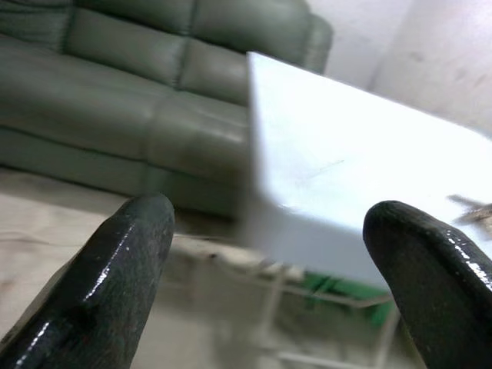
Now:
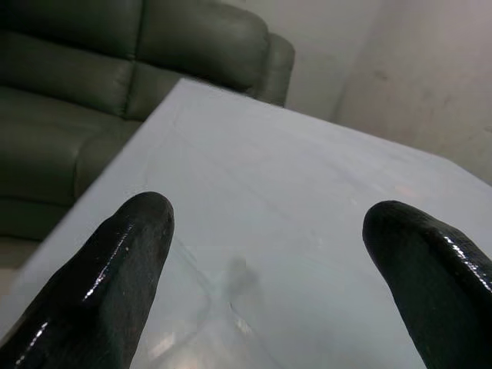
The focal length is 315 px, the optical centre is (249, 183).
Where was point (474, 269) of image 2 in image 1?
on the gripper
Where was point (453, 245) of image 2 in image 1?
on the gripper
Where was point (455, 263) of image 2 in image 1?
on the gripper
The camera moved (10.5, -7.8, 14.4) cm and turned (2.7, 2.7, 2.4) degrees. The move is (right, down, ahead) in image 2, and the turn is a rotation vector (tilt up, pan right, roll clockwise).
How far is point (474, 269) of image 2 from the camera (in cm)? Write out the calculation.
In image 1: it moves with the camera, so can't triangulate
Estimated depth ≈ 6.3 cm
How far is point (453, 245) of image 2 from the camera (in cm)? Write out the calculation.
In image 1: it moves with the camera, so can't triangulate
Estimated depth ≈ 6.9 cm
